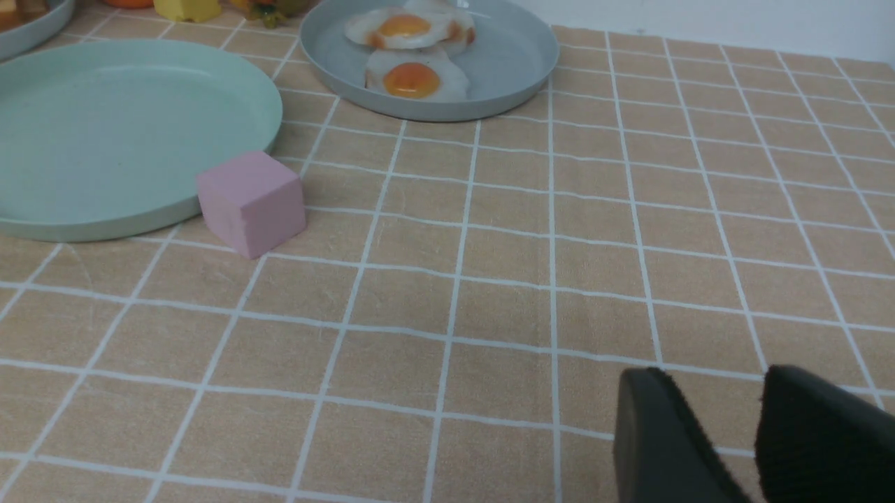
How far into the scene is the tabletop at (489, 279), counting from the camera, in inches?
12.4 inches
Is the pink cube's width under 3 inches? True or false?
True
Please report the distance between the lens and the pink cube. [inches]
11.5 inches
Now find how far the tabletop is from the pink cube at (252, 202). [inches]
4.6 inches
